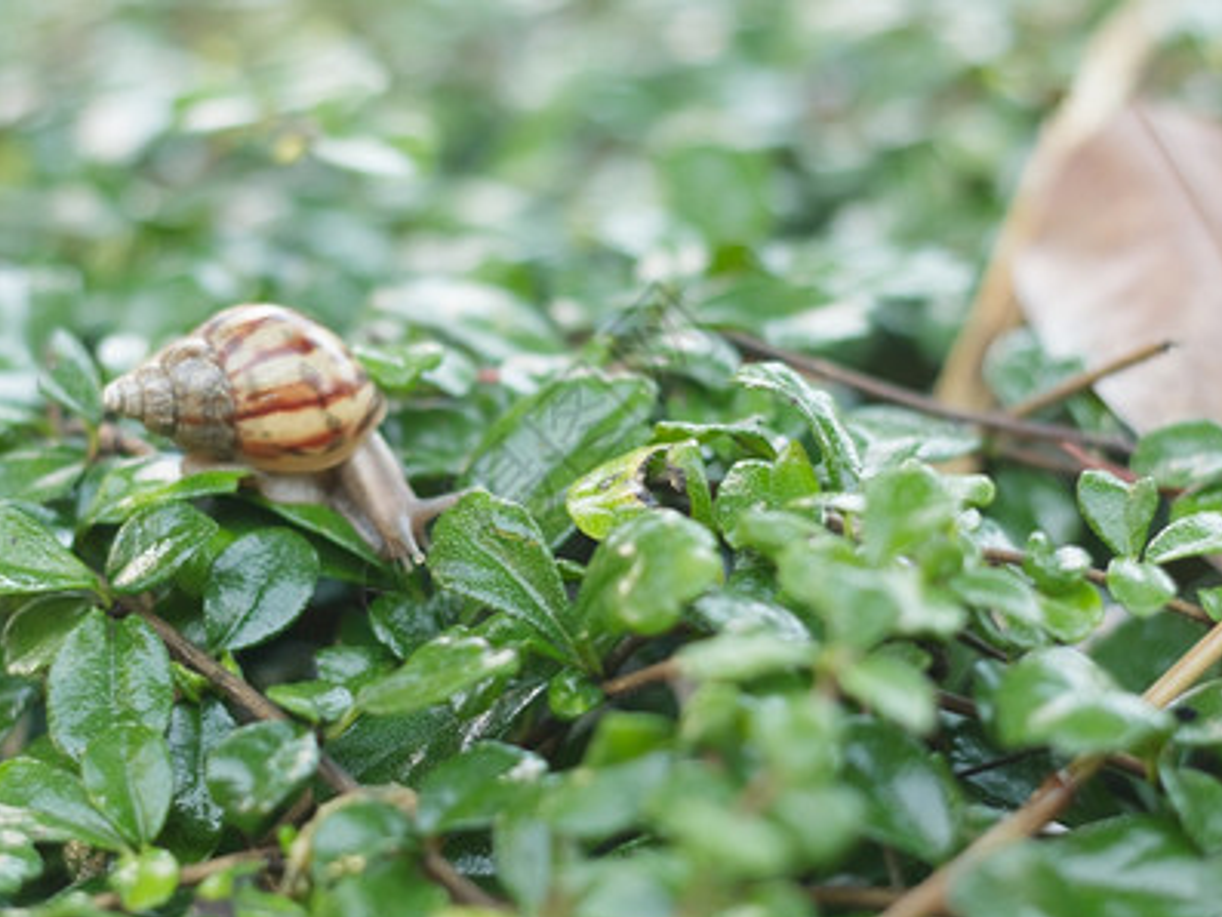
Prompt: Set the gripper width for the striped snail shell at (281, 420): how wide is it?
a. 7.2 centimeters b. 3.9 centimeters c. 13.6 centimeters d. 2.1 centimeters
Response: d. 2.1 centimeters

Prompt: The striped snail shell at (281, 420): how long?
a. 7.1 centimeters b. 4.0 centimeters c. 2.2 centimeters
Response: b. 4.0 centimeters

Prompt: Say the depth of the twig at (928, 401).
a. 48.0 centimeters b. 14.6 centimeters c. 26.5 centimeters d. 86.8 centimeters
Response: c. 26.5 centimeters

Prompt: Find the real distance, not the image one, between the twig at (928, 401) and the striped snail shell at (281, 420).
a. 4.7 centimeters b. 2.6 centimeters c. 1.5 centimeters d. 8.4 centimeters
Response: d. 8.4 centimeters

